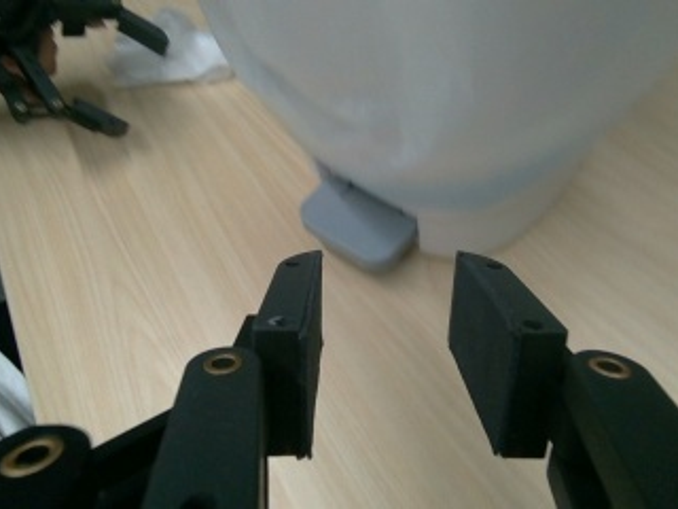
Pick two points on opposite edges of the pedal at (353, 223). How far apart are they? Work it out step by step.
Real size: about 6.9 cm
Endpoints: (307, 197), (405, 252)
Size in the image = sqrt((405 - 307)^2 + (252 - 197)^2) = 112 px
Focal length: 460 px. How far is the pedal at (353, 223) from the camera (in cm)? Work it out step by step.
Depth = focal length * real size / size in the image = 460 * 6.9 / 112 = 28.3 cm
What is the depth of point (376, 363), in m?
0.255
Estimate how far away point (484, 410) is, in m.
0.087
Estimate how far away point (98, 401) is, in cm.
26.5
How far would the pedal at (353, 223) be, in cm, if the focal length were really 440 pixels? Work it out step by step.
Depth = focal length * real size / size in the image = 440 * 6.9 / 112 = 27.1 cm
